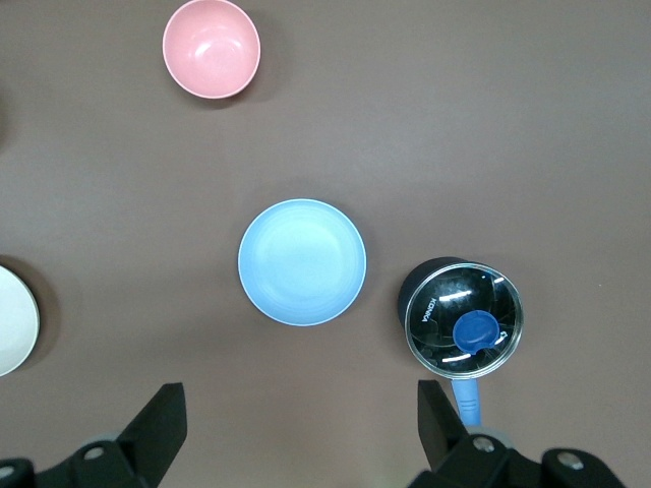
Question: Is the claim 'the pink plate seen at (211, 41) is not on the right side of the photo' correct?
Answer: Yes

Question: Splitting the photo down the middle, which half would be wrong to throw away if the pink plate seen at (211, 41) is needed, left or right?
Answer: Left

